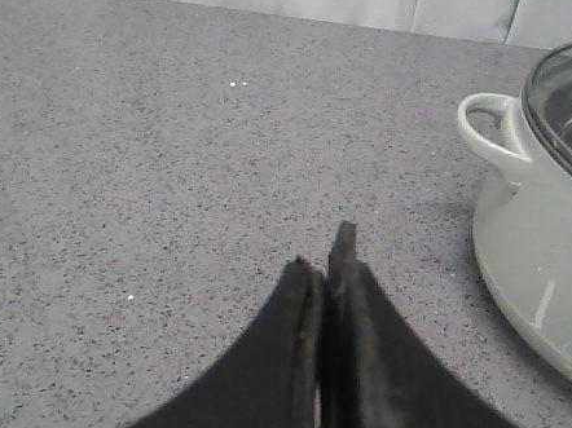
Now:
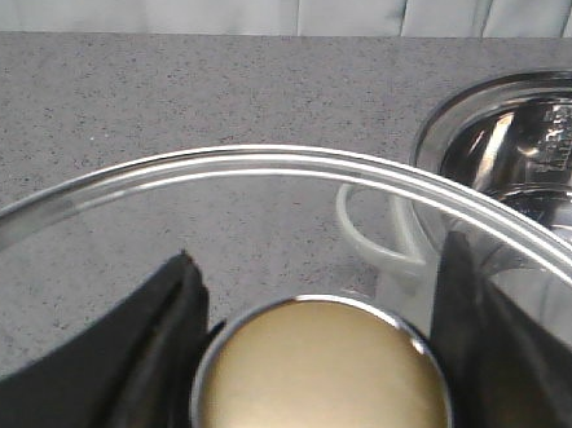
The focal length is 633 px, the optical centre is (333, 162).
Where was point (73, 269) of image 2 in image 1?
[215, 171]
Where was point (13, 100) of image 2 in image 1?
[169, 48]
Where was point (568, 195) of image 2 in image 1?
out of view
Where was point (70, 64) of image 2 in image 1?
[216, 29]
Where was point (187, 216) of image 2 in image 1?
[308, 149]
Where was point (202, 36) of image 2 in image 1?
[327, 23]
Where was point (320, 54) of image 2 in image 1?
[430, 49]
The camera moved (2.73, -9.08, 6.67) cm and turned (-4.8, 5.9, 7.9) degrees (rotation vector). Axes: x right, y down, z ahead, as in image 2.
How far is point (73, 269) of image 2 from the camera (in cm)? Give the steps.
In image 1: (215, 171)
Lens distortion: small
Without the rotation = (215, 171) rotated by (4.8, -5.9, -7.9) degrees = (145, 139)
Parallax in y = 139 - 269 = -130 px
Pixels from centre = 139 - 162 = -23 px
Depth = (focal length × move down - pixels from centre × move ahead) / parallax = (633 × (-9.08) - (-23) × 6.67) / (-130) = (-5747.64 - (-153.41)) / (-130) = -5594.23 / (-130) = 43.0 cm
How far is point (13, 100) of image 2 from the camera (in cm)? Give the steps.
In image 1: (169, 48)
Lens distortion: small
Without the rotation = (169, 48) rotated by (4.8, -5.9, -7.9) degrees = (75, 17)
Parallax in y = 17 - 100 = -83 px
Pixels from centre = 17 - 162 = -145 px
Depth = (focal length × move down - pixels from centre × move ahead) / parallax = (633 × (-9.08) - (-145) × 6.67) / (-83) = (-5747.64 - (-967.15)) / (-83) = -4780.49 / (-83) = 57.6 cm
